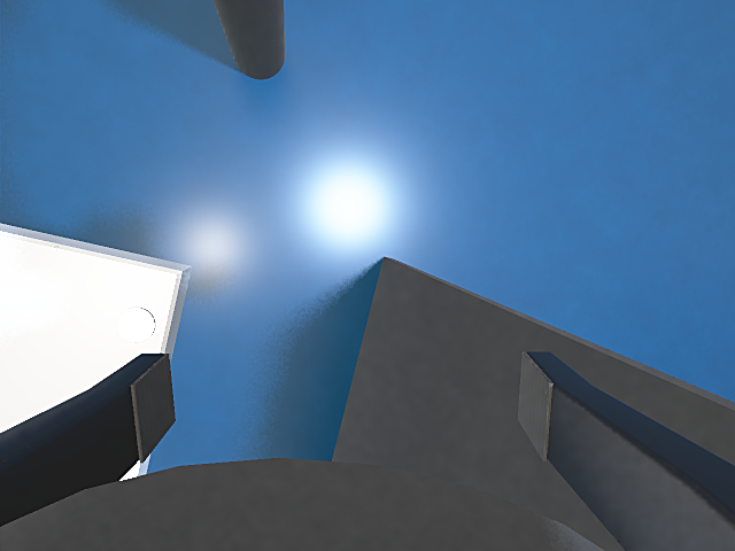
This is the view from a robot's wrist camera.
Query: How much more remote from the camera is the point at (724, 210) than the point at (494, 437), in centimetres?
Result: about 65.0 cm
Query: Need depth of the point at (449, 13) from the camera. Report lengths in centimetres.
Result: about 87.7 cm
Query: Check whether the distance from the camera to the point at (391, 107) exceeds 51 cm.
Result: yes
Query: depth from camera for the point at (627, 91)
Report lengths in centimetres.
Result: about 95.1 cm
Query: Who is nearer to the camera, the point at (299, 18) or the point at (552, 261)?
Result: the point at (299, 18)
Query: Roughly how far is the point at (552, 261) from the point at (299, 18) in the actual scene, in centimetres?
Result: about 66.4 cm
